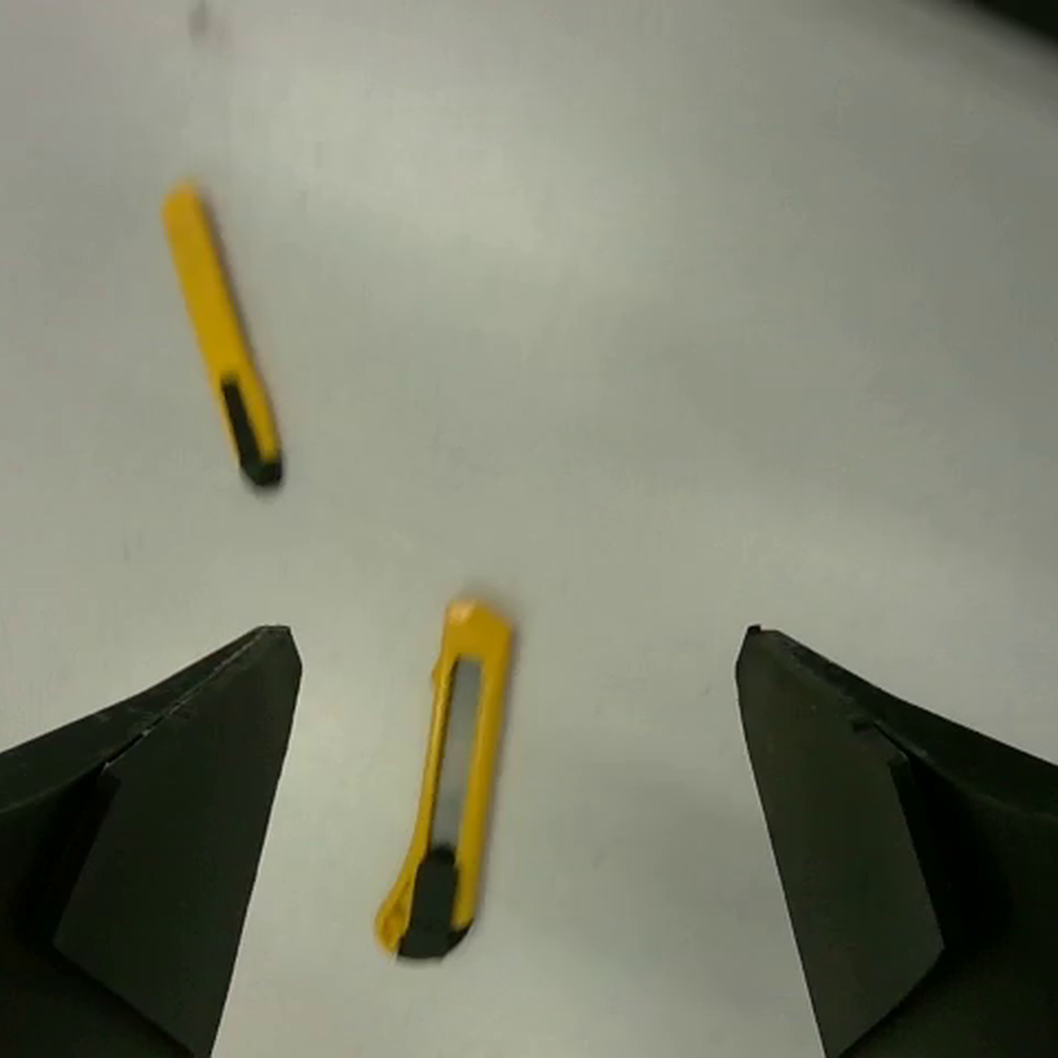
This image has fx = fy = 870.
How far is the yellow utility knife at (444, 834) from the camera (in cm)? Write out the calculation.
Actual span: about 12.2 cm
Edge pixels: (416, 958), (495, 612)
Apparent span = sqrt((495 - 416)^2 + (958 - 612)^2) = 355 px
Distance = focal length * actual span / apparent span = 870 * 12.2 / 355 = 29.9 cm
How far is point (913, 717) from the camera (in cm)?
9.9
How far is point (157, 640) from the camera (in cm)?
30.3
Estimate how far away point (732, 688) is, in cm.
27.8
